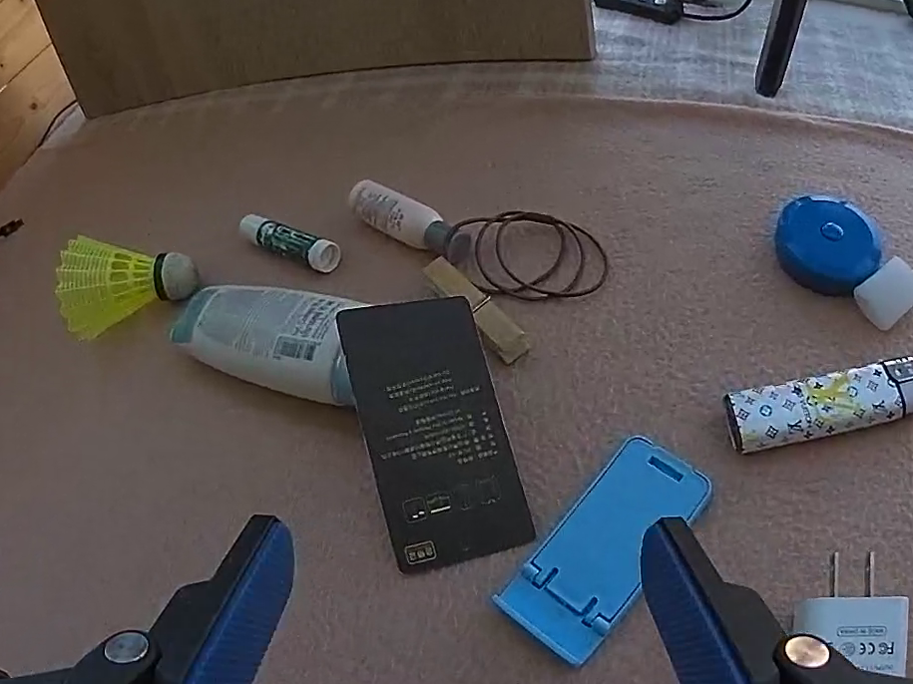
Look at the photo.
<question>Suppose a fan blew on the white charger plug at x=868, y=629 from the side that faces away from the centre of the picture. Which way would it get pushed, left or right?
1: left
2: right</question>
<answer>1: left</answer>
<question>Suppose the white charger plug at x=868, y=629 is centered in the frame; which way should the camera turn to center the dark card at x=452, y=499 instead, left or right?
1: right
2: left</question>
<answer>2: left</answer>
